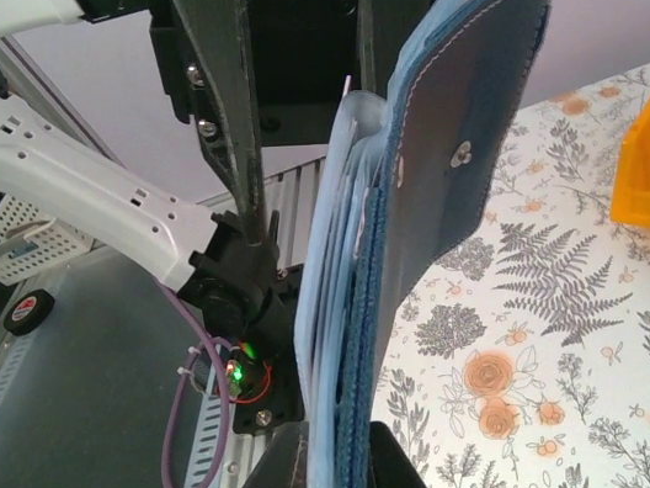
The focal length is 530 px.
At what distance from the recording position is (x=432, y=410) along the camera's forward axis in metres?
0.42

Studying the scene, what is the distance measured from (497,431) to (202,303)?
0.842 ft

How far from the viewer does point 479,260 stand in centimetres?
51.1

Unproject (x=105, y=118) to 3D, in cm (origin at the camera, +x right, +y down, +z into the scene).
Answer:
(-30.1, -17.1, 73.1)

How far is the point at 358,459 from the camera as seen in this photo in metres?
0.08

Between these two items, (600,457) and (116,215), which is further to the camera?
(116,215)

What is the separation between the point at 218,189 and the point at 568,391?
1.882 feet

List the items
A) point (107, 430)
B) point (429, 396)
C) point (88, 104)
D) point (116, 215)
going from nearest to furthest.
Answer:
point (116, 215), point (429, 396), point (107, 430), point (88, 104)

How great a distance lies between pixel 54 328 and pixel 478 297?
1.978 feet

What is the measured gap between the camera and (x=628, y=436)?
34.9 cm

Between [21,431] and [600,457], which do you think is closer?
[600,457]

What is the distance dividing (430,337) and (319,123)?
0.31 metres

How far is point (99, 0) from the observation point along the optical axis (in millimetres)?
272

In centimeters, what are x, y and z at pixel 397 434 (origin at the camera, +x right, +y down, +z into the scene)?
(5.9, 15.5, 42.5)

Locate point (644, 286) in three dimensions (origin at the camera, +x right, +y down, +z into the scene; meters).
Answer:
(0.257, 0.034, 0.419)

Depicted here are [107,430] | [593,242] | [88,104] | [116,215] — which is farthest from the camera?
[88,104]

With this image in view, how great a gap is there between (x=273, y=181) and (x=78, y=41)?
11.98 inches

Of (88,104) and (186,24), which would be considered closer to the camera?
(186,24)

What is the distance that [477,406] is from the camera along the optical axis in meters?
0.41

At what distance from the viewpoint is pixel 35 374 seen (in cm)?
70.3

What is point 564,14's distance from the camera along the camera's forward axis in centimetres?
60.5

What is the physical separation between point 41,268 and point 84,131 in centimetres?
29.1

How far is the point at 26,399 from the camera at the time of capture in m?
0.67
